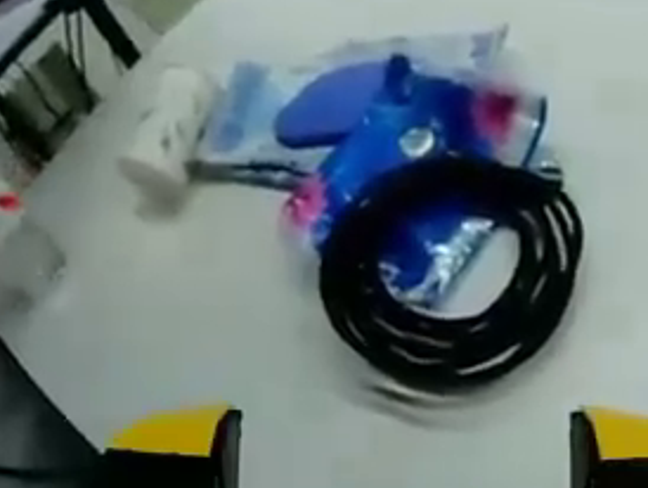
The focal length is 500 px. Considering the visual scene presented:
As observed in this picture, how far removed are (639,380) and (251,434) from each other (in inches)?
6.75

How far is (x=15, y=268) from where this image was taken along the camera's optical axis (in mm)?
343

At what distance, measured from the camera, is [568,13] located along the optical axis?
307 millimetres

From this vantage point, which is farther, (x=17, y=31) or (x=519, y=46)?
(x=17, y=31)

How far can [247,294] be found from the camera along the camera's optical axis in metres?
0.278

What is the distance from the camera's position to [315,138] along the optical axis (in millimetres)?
317

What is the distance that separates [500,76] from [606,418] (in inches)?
9.93

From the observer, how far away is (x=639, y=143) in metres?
0.222

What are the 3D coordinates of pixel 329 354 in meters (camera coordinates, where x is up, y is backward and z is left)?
(-0.053, -0.235, -0.002)

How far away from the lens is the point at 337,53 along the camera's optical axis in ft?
1.194

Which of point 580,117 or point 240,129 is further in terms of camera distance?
point 240,129

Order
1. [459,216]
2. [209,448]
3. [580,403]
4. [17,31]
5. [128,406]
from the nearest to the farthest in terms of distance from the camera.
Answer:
[209,448] → [580,403] → [459,216] → [128,406] → [17,31]

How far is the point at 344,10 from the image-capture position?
44.1 centimetres

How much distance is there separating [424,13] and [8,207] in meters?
0.373

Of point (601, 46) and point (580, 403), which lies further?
point (601, 46)

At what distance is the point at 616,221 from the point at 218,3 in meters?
0.586

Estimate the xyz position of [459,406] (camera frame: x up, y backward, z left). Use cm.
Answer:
(-6.8, -19.3, -5.4)

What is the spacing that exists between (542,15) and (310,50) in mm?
201

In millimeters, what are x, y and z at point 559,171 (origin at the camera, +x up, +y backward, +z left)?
(34, -225, -116)

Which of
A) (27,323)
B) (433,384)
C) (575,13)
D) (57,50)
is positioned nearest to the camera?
(433,384)

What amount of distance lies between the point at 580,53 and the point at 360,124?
0.507 ft

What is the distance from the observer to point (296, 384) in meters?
0.232

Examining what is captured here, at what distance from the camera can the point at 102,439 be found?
10.21 inches
